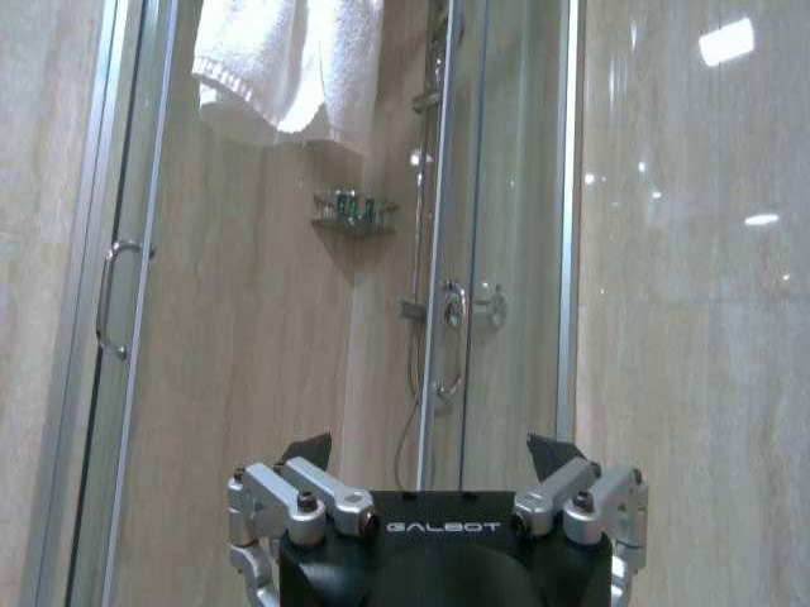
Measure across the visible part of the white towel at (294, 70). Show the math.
Real size ≈ 22.9 cm
Endpoints: (194, 63), (376, 77)
Apparent size = √((376 - 194)² + (77 - 63)²) = 183 px
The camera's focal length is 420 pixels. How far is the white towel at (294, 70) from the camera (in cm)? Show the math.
Depth = focal length · real size / apparent size = 420 · 22.9 / 183 = 52.6 cm
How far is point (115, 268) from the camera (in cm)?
70.5
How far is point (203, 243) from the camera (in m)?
1.221
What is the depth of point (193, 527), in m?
1.180
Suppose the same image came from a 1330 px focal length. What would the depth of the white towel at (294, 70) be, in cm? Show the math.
Depth = focal length · real size / apparent size = 1330 · 22.9 / 183 = 166.4 cm
